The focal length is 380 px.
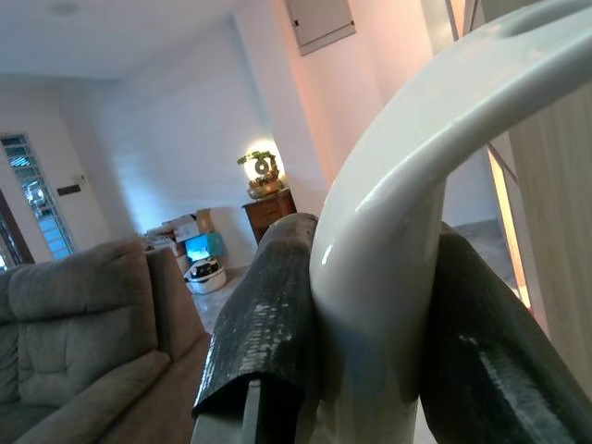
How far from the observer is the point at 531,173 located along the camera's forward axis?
2.677 feet

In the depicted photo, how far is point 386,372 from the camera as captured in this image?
0.210 ft

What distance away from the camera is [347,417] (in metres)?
0.070

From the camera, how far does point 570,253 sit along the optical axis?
0.839m

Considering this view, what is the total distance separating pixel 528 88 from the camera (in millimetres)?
62

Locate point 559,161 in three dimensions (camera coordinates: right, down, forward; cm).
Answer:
(55.4, -11.6, 78.9)

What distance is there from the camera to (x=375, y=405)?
0.069 m

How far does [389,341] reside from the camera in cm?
6.1

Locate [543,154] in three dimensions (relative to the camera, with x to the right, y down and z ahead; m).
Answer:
(0.526, -0.133, 0.796)

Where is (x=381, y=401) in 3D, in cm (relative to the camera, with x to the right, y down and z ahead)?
(1.6, 3.4, 6.8)

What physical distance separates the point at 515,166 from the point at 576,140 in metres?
0.116

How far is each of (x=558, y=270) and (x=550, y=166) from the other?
0.812 feet

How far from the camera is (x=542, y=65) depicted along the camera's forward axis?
6.1 centimetres

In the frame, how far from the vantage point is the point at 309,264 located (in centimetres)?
6.3
